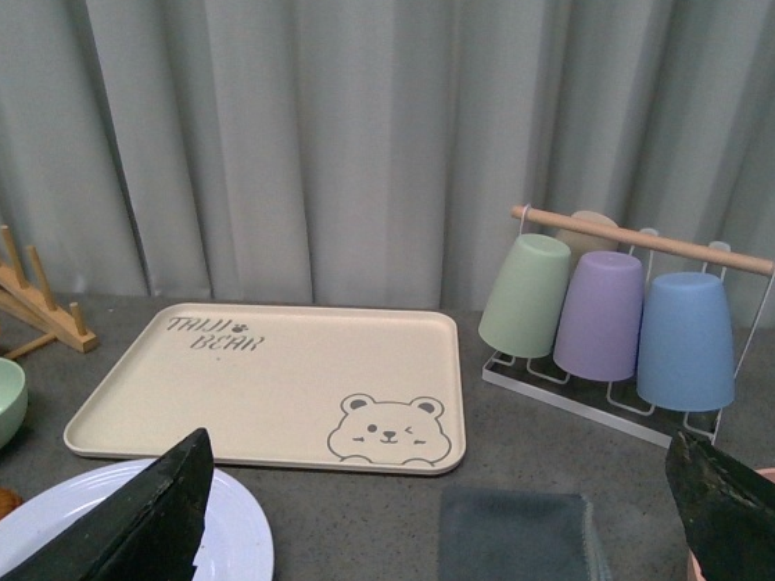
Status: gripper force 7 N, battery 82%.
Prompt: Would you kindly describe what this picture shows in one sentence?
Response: The picture shows a grey tabletop in front of a grey curtain, holding a cream tray with a bear design, a rack of upside-down cups, a pale plate and a dark folded cloth, with dark gripper fingers in the foreground.

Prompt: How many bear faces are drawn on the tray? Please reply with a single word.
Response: One

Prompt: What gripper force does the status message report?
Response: The reported force is 7 N.

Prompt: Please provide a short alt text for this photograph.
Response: A robot gripper faces a table set with a cream tray, pastel cups on a rack, a plate and a folded cloth.

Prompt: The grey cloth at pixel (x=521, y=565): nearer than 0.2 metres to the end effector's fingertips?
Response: No

